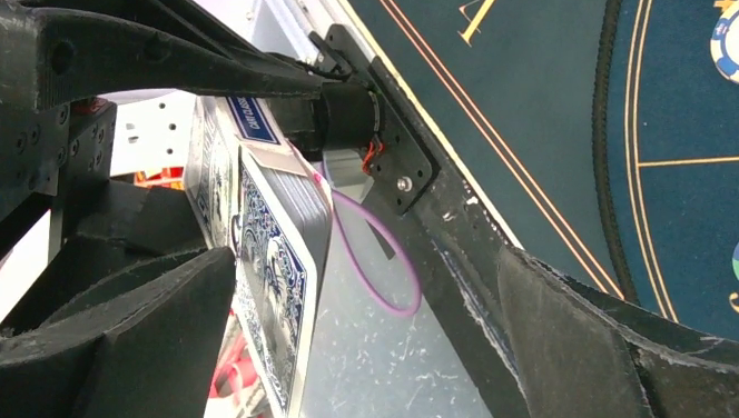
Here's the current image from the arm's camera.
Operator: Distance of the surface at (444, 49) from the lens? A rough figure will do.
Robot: I'd estimate 38 centimeters.
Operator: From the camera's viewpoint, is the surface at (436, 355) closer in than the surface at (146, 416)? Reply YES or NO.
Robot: NO
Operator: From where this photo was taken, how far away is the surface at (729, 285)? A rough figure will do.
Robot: Depth: 25 centimeters.
